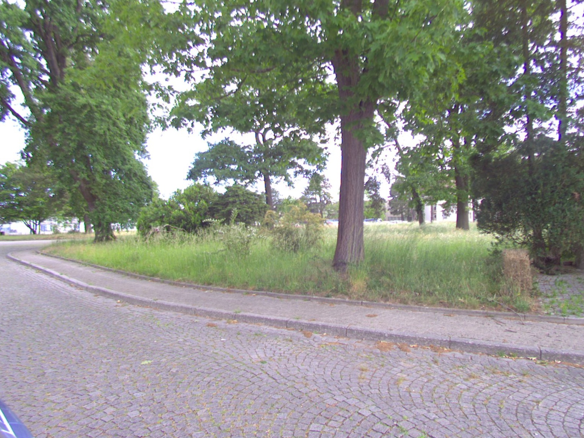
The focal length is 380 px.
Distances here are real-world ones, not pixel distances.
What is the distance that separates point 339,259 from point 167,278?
4.48 metres

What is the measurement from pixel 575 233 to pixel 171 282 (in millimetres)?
9537

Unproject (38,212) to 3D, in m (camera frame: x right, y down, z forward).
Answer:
(-37.80, -1.03, 57.96)

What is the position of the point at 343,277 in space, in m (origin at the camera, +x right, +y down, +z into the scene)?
(1.09, 1.22, 8.17)

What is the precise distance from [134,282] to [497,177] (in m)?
10.5

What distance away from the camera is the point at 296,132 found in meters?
8.90

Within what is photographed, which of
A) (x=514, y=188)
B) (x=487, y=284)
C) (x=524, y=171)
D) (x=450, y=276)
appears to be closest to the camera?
(x=487, y=284)

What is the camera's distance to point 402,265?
8.40m

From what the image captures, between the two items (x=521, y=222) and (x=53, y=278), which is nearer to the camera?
(x=521, y=222)

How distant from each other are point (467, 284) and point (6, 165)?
69415 mm

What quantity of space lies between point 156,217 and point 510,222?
17100mm

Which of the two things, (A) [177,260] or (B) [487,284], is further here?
(A) [177,260]

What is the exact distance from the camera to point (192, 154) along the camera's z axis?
33.2 m

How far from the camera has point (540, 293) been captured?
23.1 feet

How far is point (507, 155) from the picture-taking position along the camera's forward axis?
37.0 feet

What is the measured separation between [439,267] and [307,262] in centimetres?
323

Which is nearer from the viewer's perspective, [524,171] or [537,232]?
[537,232]

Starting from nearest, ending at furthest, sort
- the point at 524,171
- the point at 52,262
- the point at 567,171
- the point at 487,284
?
the point at 487,284, the point at 567,171, the point at 524,171, the point at 52,262

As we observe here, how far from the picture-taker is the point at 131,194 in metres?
26.6

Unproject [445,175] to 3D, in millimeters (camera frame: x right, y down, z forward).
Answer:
(14983, -4114, 37005)

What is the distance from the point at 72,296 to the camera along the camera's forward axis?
342 inches

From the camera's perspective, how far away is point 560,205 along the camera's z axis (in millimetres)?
8769

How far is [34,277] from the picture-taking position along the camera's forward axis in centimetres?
1248
